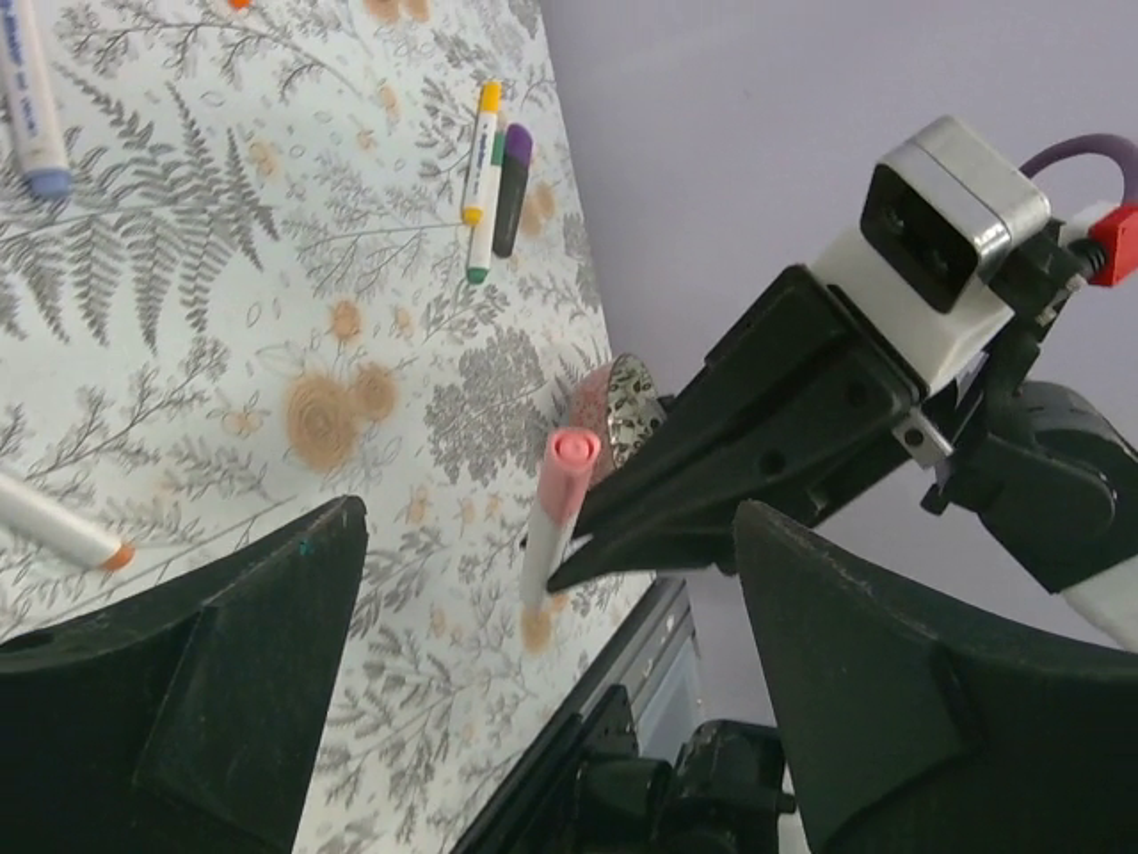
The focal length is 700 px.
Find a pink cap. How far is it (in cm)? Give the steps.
Pixel: (575, 449)
Edge pixels: (543, 467), (587, 482)
Apparent size = √((587 − 543)² + (482 − 467)²) = 46 px
Actual size ≈ 1.1 cm
Depth = focal length × actual size ÷ apparent size = 700 × 1.1 ÷ 46 = 16.7 cm
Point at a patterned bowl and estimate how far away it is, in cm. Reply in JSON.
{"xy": [607, 392], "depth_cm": 48.4}
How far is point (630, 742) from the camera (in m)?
0.557
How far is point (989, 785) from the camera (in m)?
0.064
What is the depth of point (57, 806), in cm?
6.3
